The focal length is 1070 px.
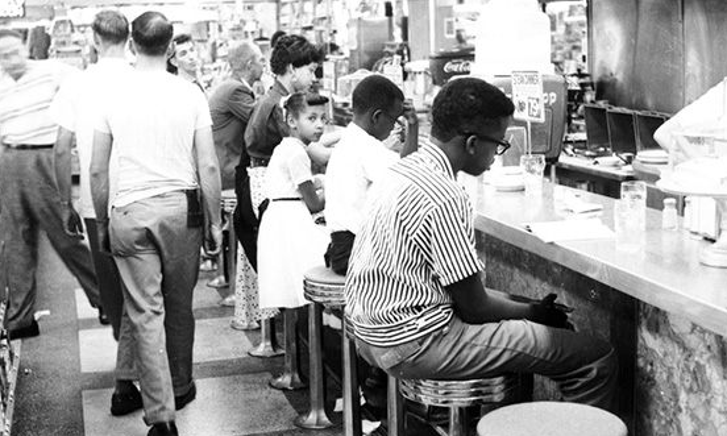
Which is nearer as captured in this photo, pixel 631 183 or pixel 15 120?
pixel 631 183

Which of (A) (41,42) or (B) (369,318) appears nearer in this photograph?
(B) (369,318)

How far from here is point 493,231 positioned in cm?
406

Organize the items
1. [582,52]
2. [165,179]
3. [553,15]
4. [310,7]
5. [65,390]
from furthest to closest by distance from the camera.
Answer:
[310,7] > [553,15] > [582,52] > [65,390] > [165,179]

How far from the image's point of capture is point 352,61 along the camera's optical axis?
11.5 metres

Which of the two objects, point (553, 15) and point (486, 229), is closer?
point (486, 229)

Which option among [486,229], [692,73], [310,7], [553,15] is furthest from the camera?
[310,7]

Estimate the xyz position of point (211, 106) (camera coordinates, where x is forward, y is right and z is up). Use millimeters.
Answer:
(7429, -1054, 775)

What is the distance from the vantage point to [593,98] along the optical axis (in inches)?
339

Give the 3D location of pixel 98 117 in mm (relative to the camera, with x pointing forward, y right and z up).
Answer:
(4957, -1227, 463)

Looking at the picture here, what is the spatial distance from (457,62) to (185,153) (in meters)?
3.18

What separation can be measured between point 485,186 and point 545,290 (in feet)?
3.14

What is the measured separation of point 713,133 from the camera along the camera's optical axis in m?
3.23

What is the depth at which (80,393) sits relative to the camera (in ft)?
19.6

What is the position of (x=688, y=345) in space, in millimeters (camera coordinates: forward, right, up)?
(3191, 964, -379)

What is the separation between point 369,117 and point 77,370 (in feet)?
9.20

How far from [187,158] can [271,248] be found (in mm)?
807

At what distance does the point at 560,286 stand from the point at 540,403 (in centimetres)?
113

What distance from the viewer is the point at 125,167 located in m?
4.90

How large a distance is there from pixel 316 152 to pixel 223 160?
1472mm

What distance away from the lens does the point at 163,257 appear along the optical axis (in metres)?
4.96

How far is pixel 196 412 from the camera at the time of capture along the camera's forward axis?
558 centimetres

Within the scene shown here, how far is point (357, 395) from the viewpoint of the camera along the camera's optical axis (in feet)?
14.6
